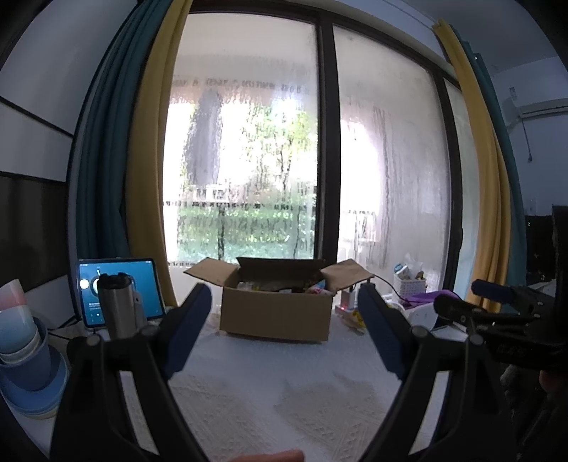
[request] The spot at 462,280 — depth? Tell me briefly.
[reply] It's about 98.4 cm away.
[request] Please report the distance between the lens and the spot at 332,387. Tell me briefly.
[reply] It's roughly 32.0 cm from the lens.
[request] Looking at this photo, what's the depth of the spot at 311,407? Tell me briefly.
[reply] I'd say 27.1 cm.
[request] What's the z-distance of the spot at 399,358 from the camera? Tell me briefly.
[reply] Depth: 6.5 cm.
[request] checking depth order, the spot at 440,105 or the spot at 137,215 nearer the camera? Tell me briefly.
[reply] It's the spot at 137,215.
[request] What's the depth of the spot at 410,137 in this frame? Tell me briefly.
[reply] Approximately 84.6 cm.
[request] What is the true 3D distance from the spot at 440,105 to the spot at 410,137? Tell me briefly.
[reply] Roughly 48.0 cm in a straight line.
